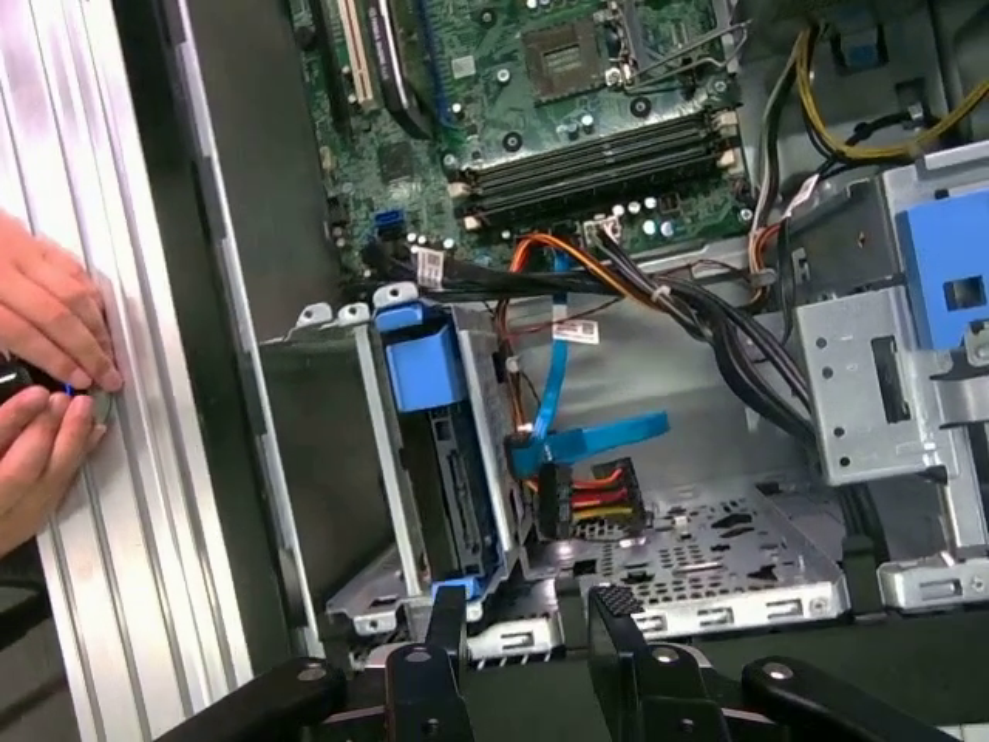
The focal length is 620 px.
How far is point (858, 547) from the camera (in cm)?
19.6
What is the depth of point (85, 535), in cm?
45.2
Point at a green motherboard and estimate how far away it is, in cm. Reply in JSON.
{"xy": [550, 115], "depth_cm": 35.7}
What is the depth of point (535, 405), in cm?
34.7
